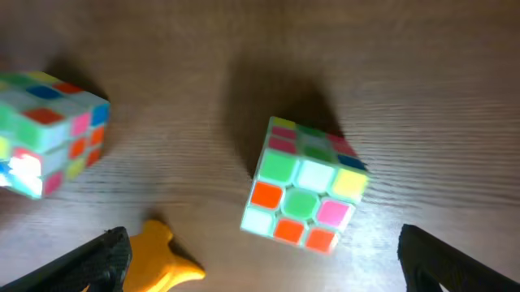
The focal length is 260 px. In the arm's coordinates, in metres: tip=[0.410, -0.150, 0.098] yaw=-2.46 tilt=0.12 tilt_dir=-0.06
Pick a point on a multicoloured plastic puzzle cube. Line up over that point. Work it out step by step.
Multicoloured plastic puzzle cube: at (311, 178)
Spot straight below the gripper: (265, 181)
Error right in the picture ≈ 0.024 m
Error up in the picture ≈ 0.002 m
Picture right, in the arm's axes = (cos(yaw), sin(yaw)) = (cos(-2.46), sin(-2.46)) = (-0.777, -0.630)
Picture up, in the arm's axes = (-sin(yaw), cos(yaw)) = (0.630, -0.777)
Move = error right × picture right + error up × picture up = 0.024 × (-0.777, -0.630) + 0.002 × (0.630, -0.777) = (-0.017, -0.017) m
New position = tip + move = (0.410, -0.150) + (-0.017, -0.017) = (0.393, -0.167) m
Length of the move = √((-0.017)² + (-0.017)²) = 0.024 m
Lined up before moving (within 0.02 m)? 0.024 ≥ 0.02, so no
